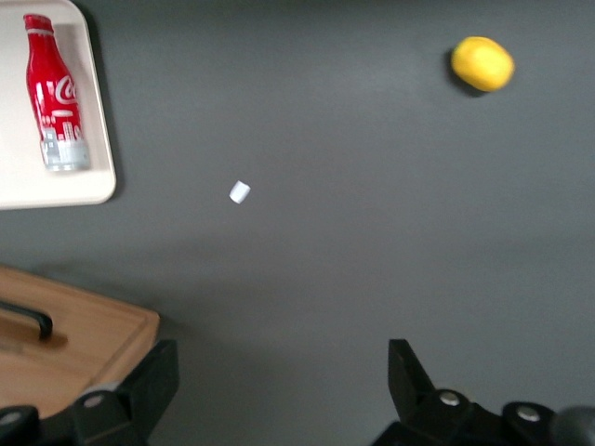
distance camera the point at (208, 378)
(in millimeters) 602
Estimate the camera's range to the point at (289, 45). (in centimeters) 48.6
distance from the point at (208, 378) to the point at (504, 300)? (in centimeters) 50.9
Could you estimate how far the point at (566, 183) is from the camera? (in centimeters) 54.2
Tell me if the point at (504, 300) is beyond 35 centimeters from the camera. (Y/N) Y
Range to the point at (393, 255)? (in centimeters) 56.1
